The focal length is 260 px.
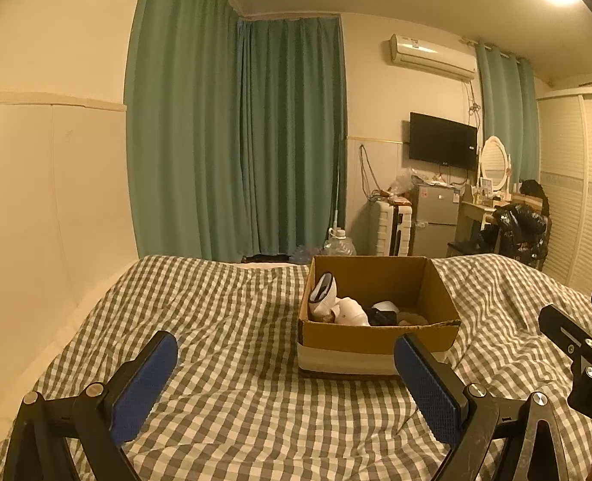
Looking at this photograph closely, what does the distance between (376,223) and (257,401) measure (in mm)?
1917

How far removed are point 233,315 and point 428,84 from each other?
8.274 ft

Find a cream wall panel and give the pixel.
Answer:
(16, 223)

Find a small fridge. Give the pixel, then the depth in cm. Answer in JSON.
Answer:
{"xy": [433, 218], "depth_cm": 190.0}

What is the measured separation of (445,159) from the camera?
2.029 metres

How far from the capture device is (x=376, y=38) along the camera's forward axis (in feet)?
6.088

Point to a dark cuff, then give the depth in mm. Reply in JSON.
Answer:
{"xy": [323, 293], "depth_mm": 391}

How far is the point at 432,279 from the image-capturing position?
41.9 centimetres

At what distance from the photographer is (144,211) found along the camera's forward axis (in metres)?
0.989

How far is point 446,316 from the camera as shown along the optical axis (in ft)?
1.115

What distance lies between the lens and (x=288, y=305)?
494mm

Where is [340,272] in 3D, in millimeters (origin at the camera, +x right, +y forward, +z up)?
(81, 474, -58)

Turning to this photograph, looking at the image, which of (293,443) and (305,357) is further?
(305,357)

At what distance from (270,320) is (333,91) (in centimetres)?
220.9

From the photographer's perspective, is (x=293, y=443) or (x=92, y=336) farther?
(x=92, y=336)

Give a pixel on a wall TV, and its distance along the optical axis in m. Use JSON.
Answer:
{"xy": [441, 140], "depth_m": 1.992}

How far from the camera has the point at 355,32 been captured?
1.871m

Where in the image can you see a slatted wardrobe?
[587,188]

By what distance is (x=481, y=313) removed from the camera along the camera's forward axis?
406mm

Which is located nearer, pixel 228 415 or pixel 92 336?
pixel 228 415

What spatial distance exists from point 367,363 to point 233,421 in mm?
184

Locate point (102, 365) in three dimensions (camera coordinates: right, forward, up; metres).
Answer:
(-0.309, 0.305, -0.197)

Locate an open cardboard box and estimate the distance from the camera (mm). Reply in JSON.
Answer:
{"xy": [375, 339], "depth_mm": 295}
